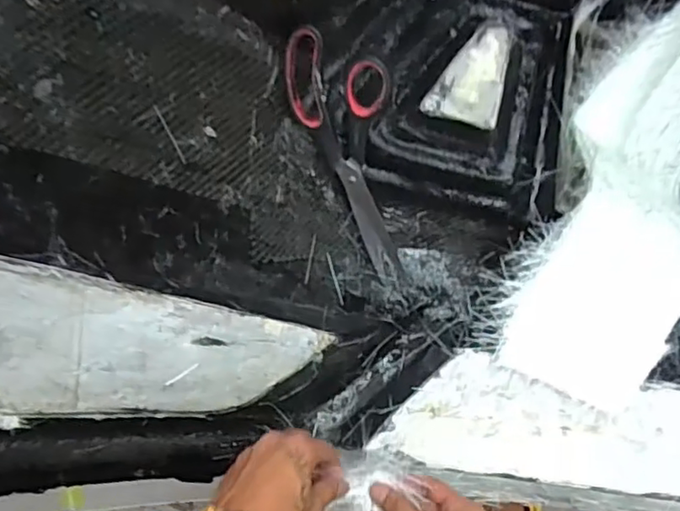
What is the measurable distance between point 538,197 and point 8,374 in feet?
1.521

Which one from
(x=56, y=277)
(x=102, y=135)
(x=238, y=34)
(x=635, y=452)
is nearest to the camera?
(x=56, y=277)

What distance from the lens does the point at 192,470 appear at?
53.9cm

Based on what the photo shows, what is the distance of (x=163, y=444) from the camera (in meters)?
0.517

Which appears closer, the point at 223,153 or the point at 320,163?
the point at 223,153

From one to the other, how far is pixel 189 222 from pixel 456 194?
243 mm

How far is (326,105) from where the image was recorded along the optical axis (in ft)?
1.771

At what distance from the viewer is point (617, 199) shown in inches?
21.60

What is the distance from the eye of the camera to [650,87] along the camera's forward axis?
0.600 m

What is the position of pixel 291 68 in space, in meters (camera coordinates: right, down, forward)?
(-0.039, -0.149, 0.521)

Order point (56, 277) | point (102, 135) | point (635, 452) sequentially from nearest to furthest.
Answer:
point (56, 277) → point (102, 135) → point (635, 452)

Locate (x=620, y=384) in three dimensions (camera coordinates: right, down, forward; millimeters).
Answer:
(259, 119, 564)

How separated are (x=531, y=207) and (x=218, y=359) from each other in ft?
1.066

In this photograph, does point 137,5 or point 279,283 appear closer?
point 137,5

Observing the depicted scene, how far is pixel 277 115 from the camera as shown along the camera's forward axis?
54.4 centimetres

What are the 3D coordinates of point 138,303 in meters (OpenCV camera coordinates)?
(-0.138, 0.034, 0.428)

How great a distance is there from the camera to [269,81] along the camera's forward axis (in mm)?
533

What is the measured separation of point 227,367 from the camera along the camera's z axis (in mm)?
472

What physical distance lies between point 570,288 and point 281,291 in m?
0.257

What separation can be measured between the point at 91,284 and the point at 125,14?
0.620ft

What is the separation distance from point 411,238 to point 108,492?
1.151 ft

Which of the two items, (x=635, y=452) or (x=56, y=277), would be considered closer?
(x=56, y=277)

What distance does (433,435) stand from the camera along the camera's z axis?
54.3cm
